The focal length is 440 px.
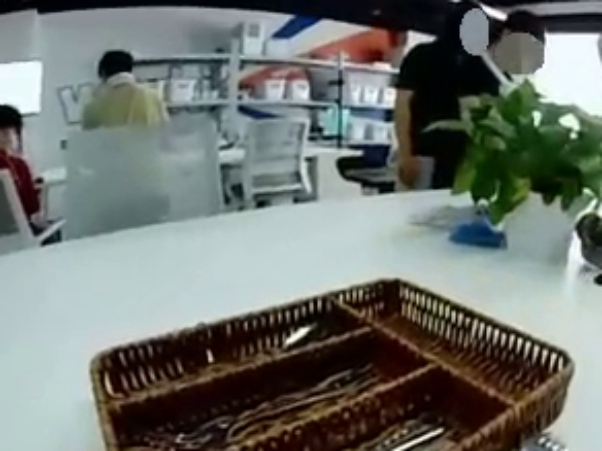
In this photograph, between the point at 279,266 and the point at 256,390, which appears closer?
the point at 256,390

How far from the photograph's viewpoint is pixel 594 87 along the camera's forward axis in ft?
12.685

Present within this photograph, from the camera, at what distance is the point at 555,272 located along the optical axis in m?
0.657

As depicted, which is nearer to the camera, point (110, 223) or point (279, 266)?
point (279, 266)

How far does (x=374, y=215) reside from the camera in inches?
43.01

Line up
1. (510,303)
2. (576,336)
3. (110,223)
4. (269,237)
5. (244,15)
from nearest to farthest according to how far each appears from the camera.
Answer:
(576,336)
(510,303)
(269,237)
(110,223)
(244,15)

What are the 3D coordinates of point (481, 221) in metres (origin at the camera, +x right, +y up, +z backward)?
(0.375, 0.011, -0.855)

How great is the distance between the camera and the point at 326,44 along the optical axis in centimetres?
494.8

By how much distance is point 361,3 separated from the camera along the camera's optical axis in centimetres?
458.7

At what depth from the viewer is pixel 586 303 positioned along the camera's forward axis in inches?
20.49

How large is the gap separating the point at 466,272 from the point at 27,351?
2.161 feet

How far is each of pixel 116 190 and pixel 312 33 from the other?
14.252 feet

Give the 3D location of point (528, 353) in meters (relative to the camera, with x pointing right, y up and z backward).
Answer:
(0.205, -0.117, -0.346)

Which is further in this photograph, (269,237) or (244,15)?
(244,15)

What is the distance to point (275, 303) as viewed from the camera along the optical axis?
22.72 inches

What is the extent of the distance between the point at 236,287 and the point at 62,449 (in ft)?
1.242

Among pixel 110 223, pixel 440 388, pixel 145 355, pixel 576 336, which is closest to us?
pixel 440 388

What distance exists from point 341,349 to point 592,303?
40.6cm

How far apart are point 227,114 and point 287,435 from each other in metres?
4.476

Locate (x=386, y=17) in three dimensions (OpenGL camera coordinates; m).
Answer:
(0.921, 2.527, -4.760)

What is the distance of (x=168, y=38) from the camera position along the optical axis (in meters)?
4.261

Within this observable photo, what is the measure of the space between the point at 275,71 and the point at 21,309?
14.629ft

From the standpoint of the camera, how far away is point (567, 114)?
63.7 centimetres
